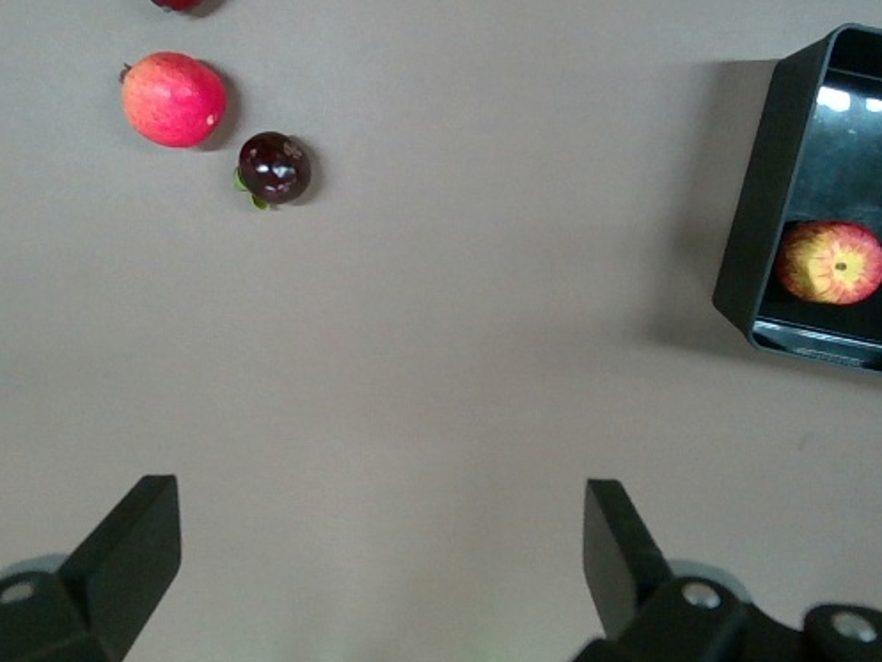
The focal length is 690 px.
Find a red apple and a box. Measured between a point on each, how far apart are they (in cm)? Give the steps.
Red apple: at (173, 94), depth ~ 54.3 cm
Box: at (874, 114), depth ~ 58.1 cm
Gap across the image ~ 58.2 cm
Depth gap = 58.1 - 54.3 = 3.8 cm
Distance = sqrt(gap across the image**2 + depth gap**2) = sqrt(58.2**2 + 3.8**2) = 58.3 cm
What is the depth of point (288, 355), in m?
0.634
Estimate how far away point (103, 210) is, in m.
0.622
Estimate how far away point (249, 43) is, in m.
0.595
